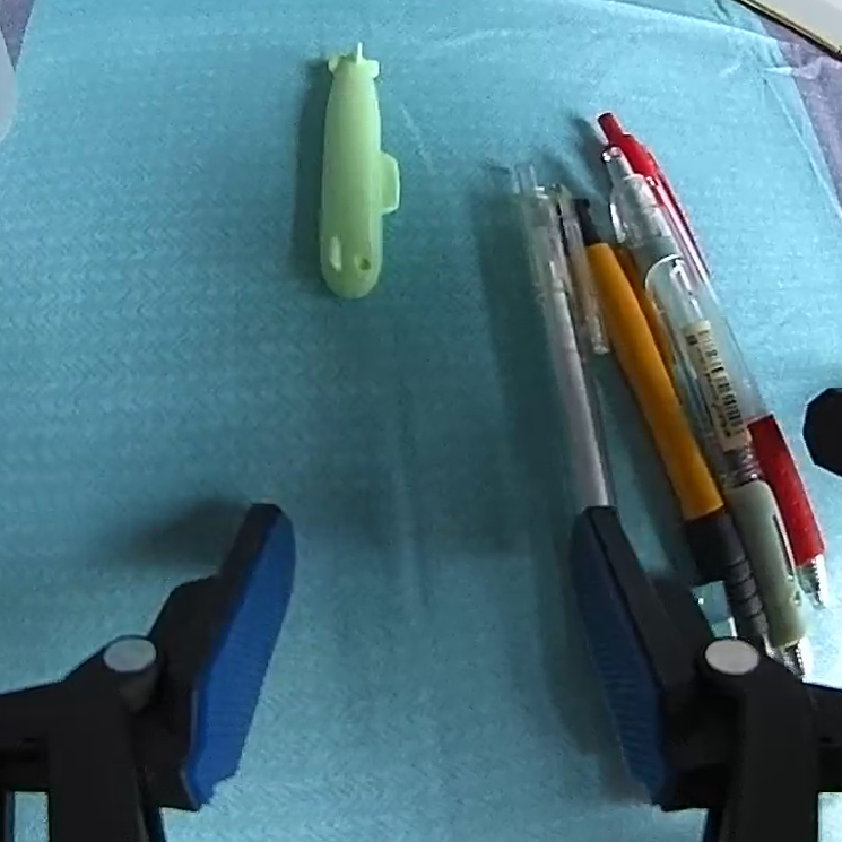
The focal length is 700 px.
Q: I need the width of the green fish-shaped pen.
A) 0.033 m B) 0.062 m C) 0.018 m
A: C
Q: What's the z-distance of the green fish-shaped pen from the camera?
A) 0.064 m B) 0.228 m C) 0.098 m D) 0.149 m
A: D
